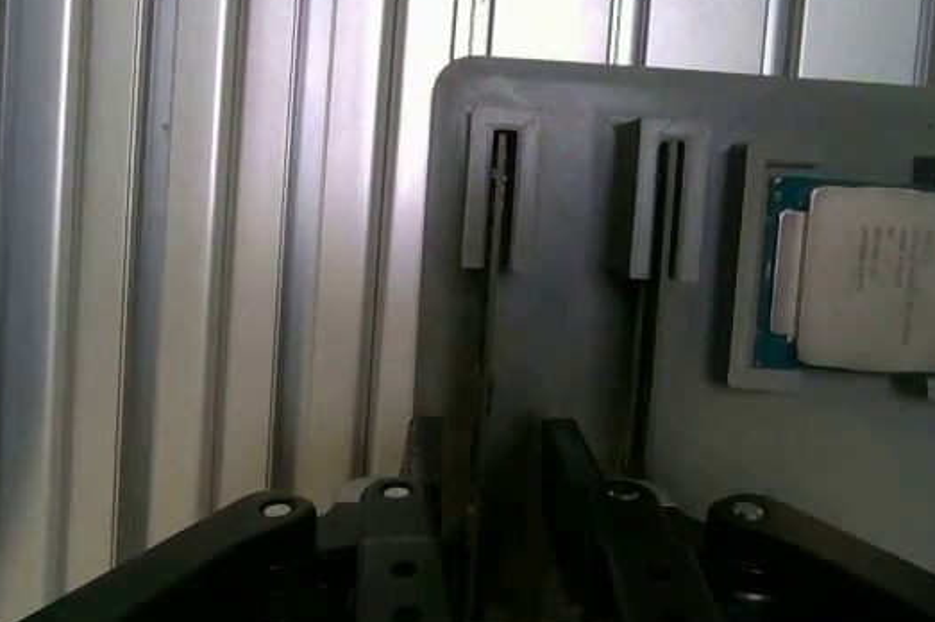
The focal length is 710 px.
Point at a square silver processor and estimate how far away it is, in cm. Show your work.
Location: (889, 251)
Opposite edges: (874, 370), (892, 189)
Apparent span = √((892 - 874)² + (370 - 189)²) = 182 px
Actual span ≈ 4.2 cm
Depth = focal length × actual span / apparent span = 710 × 4.2 / 182 = 16.4 cm
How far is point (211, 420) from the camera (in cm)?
18.6
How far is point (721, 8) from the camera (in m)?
0.179
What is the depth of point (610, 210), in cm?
17.2
